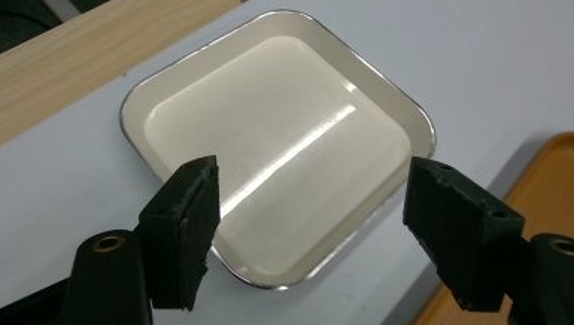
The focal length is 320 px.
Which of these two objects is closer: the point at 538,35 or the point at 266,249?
the point at 266,249

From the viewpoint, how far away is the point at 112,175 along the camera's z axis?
0.19 m

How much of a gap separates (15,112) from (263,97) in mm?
177

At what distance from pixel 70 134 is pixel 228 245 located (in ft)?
0.40

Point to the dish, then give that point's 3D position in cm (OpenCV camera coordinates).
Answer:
[279, 139], at (-0.5, -1.5, 21.1)

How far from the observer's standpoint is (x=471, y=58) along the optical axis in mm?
256

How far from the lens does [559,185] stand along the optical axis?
0.679 feet

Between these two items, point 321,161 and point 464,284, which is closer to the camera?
point 464,284

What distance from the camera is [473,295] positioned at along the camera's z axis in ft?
0.23

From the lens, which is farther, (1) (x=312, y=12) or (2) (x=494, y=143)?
(1) (x=312, y=12)

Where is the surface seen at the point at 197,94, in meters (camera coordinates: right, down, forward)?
(-0.061, -0.046, 0.218)

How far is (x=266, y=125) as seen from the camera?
0.705 feet

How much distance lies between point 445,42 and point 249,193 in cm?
20.2

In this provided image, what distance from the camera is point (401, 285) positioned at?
178mm

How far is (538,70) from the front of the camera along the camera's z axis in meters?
0.26

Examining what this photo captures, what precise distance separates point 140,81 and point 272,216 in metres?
0.13

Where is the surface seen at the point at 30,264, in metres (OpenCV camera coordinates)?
(-0.135, 0.054, 0.168)

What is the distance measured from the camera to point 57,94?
0.770 ft
